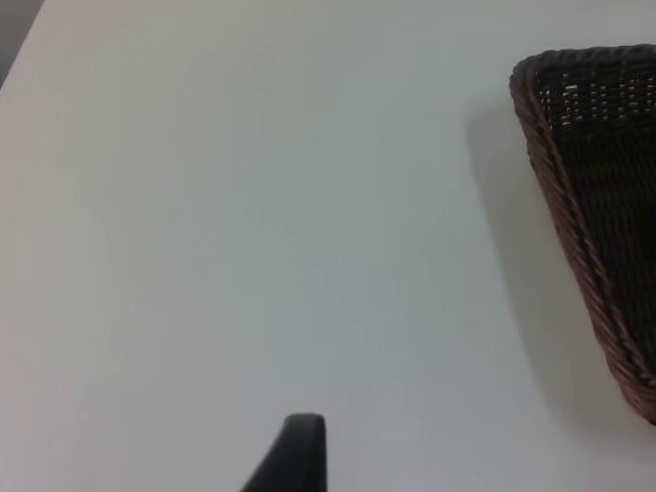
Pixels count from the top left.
The distance from the camera to the spot at <533, 388> is 0.44 m.
Seen from the camera, the basket at pixel <582, 260> lies at a depth of 0.42 m.
Relative to the camera, the spot at <170, 190> sits at a depth of 0.56 m.
In this image, the depth of the spot at <57, 364> is roughly 0.47 m.
The camera's distance to the spot at <588, 91> comes out to 0.55 m.
Looking at the spot at <529, 339> and the spot at <68, 227>, the one further back is the spot at <68, 227>.
Going straight from the spot at <533, 388> to the basket at pixel <582, 260> covers 0.08 m.
Along the camera's viewing axis, the spot at <3, 421> is 0.44 m out.
